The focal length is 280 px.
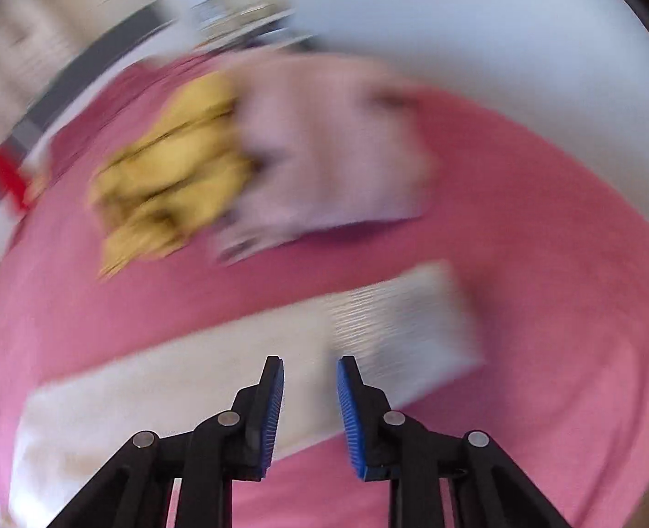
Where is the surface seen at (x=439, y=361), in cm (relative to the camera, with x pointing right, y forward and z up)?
(8.0, 17.4, -6.5)

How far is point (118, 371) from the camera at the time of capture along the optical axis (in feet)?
0.773

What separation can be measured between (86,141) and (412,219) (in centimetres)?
127.3

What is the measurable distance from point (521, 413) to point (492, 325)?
69 mm

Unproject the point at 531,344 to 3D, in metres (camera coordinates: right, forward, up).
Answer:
(0.152, 0.160, -0.054)

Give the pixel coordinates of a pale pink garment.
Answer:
(328,151)

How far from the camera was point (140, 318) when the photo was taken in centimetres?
25.9

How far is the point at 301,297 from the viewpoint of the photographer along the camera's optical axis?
0.724ft

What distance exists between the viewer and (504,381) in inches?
6.10

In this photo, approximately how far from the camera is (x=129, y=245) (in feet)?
0.977

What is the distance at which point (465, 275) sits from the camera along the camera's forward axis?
0.650 ft

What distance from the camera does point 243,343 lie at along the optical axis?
21.5 cm

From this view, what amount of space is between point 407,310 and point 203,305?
0.588 ft

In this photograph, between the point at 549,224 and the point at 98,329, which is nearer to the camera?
the point at 549,224

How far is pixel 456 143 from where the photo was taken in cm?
26.2

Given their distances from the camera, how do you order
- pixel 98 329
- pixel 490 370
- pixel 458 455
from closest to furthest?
pixel 458 455
pixel 490 370
pixel 98 329

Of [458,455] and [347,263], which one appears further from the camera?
[347,263]

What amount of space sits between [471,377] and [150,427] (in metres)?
0.278
